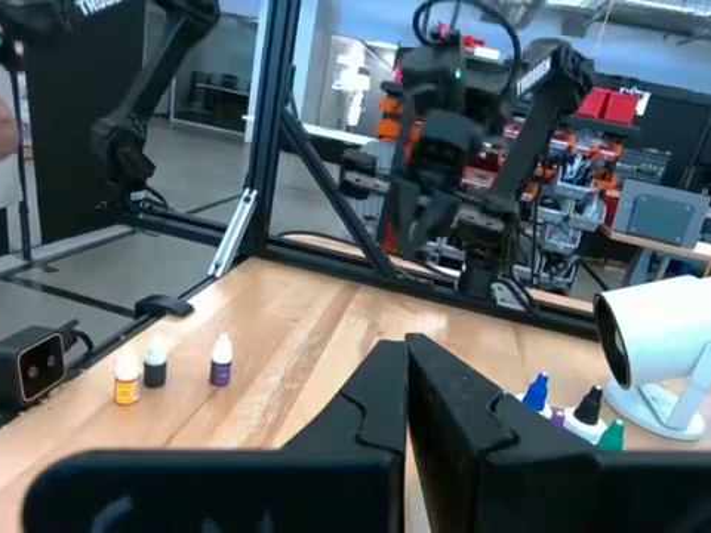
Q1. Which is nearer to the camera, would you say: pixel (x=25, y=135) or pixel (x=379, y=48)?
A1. Pixel (x=25, y=135).

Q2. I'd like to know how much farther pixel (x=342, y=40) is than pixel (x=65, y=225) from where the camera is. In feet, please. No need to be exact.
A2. About 6 ft.

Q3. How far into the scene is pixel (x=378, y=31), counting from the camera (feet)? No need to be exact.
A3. About 14 ft.

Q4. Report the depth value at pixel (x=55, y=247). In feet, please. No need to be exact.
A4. About 8 ft.

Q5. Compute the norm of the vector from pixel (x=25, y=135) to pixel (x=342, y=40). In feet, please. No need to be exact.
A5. About 9 ft.

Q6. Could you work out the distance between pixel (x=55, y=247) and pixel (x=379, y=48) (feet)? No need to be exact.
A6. About 10 ft.

